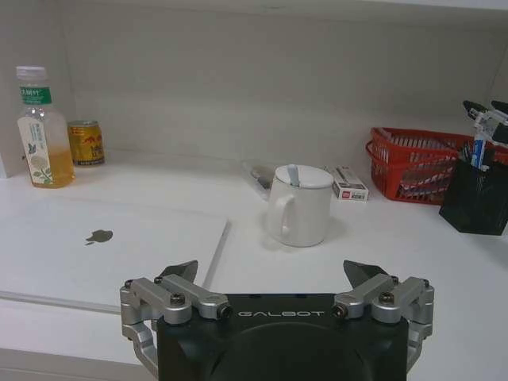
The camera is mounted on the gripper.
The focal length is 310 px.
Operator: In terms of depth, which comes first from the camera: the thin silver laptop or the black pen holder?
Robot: the thin silver laptop
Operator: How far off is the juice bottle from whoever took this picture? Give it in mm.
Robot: 517mm
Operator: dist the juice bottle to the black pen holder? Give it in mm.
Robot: 734mm
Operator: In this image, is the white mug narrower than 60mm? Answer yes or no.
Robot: no
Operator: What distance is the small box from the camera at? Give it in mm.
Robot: 625mm
